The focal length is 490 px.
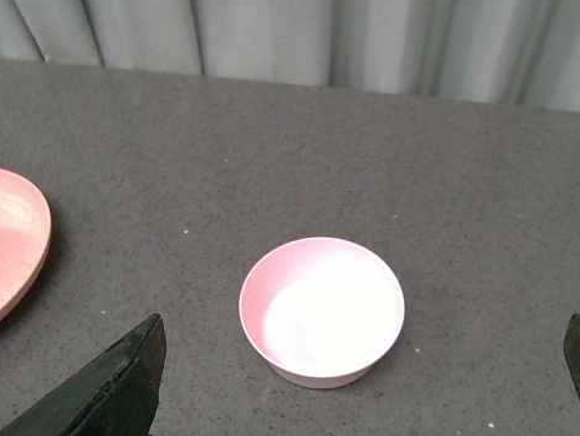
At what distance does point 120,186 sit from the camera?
1.714ft

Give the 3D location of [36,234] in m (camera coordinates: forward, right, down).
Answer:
(0.459, -0.233, 0.015)

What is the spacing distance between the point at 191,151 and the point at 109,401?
50.4 cm

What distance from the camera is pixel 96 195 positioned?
20.17 inches

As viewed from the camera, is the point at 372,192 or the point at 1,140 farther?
the point at 1,140

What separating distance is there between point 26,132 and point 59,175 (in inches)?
4.16

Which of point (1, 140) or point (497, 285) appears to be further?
point (1, 140)

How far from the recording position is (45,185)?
1.730 feet

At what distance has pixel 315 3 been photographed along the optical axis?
0.582 metres

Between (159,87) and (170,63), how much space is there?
0.140 ft

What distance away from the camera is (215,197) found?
0.506 metres

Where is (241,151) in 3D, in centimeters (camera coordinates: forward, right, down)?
(56.1, -5.5, -7.6)

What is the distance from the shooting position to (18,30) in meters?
0.681

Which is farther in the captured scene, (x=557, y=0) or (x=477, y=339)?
(x=557, y=0)

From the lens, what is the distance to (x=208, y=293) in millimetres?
421

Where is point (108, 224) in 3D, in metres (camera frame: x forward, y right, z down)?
(0.482, -0.176, 0.006)

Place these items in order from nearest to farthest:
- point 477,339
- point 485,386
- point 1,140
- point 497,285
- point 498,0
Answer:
1. point 485,386
2. point 477,339
3. point 497,285
4. point 498,0
5. point 1,140

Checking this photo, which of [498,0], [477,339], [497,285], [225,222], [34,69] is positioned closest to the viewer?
[477,339]

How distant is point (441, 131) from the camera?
583mm

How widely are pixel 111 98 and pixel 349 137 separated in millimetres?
316

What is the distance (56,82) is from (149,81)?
127 mm

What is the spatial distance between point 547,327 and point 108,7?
0.625 metres

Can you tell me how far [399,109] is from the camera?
0.617 m
